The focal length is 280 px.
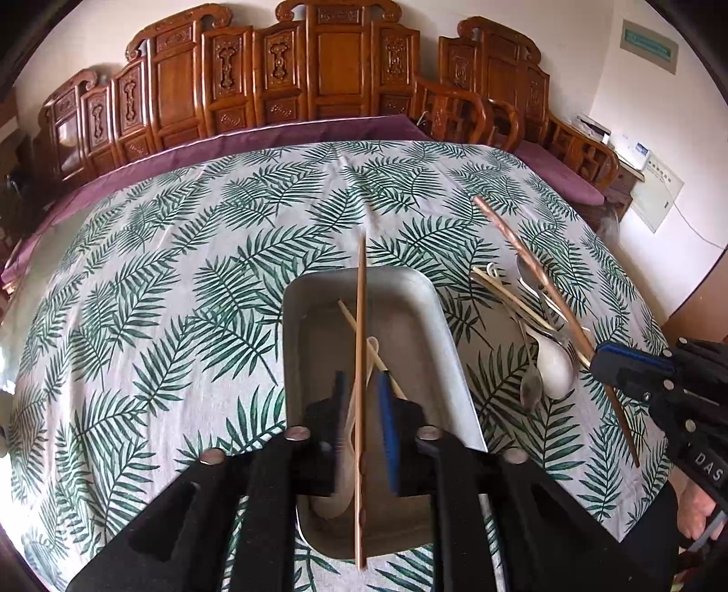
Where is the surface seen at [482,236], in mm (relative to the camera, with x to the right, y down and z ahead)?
(169, -104, 364)

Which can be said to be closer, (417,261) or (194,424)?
(194,424)

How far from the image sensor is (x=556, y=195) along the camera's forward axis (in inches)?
19.97

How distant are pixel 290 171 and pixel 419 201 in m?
0.23

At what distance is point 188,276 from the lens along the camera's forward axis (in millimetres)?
287

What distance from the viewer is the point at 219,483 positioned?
2.20 inches

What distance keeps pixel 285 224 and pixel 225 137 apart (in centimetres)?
86.1

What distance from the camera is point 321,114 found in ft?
3.16

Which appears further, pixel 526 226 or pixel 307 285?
pixel 526 226

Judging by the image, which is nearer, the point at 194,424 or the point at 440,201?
the point at 194,424

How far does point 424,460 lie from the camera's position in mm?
72

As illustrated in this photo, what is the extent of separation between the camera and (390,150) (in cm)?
51.9

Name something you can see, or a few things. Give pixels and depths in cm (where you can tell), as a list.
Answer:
- brown wooden chopstick (361,319)
- grey rectangular metal tray (318,314): 25.8 cm

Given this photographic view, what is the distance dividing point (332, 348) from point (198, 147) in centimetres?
104.7

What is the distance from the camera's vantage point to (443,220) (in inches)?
14.83

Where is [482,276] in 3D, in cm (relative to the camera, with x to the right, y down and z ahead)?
(13.7, -3.9, 30.2)

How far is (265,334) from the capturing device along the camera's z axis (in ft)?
0.83

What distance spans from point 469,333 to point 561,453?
0.527 ft
